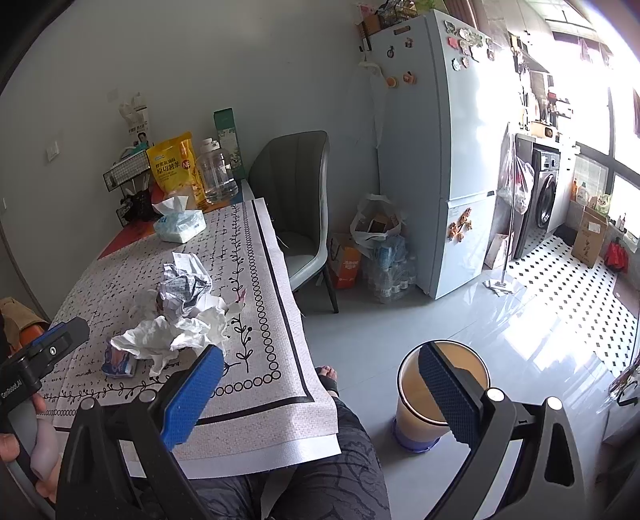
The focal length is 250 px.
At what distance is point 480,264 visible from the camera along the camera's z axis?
1.25 meters

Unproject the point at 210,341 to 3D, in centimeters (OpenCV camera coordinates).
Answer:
(-12.1, 7.4, 24.8)

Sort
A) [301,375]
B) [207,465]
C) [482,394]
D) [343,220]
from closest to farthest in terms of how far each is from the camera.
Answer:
[482,394] → [207,465] → [301,375] → [343,220]

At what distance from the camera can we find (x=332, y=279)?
57.04 inches

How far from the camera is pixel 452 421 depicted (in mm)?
70

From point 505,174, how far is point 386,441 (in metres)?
1.45

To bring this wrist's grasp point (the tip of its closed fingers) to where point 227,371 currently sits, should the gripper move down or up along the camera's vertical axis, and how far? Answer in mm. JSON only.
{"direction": "down", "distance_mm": 68}

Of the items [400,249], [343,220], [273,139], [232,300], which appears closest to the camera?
[232,300]

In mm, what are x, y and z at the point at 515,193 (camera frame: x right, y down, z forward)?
(1172, -485, 1067)

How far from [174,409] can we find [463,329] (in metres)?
1.28

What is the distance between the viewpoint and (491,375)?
83.0 cm

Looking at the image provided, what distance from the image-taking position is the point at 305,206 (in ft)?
3.23

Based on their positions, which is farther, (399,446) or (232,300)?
(399,446)

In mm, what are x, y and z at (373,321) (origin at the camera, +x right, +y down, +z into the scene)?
(272, 233, 1207)

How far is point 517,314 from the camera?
1044 mm

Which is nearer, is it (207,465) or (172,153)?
(207,465)

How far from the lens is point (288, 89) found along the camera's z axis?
931 mm

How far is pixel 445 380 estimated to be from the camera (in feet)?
0.27

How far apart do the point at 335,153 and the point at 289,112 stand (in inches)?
13.00

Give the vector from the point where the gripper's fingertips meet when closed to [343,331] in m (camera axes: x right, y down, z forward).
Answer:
(0.117, 0.240, 1.056)

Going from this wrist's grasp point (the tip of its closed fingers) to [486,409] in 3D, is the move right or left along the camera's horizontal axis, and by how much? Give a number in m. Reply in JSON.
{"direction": "right", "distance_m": 0.054}

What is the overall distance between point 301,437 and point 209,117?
123.2 cm

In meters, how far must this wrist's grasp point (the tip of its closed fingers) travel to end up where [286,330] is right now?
0.17

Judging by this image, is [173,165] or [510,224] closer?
[173,165]

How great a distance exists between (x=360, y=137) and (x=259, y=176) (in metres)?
0.58

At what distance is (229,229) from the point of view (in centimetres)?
55.1
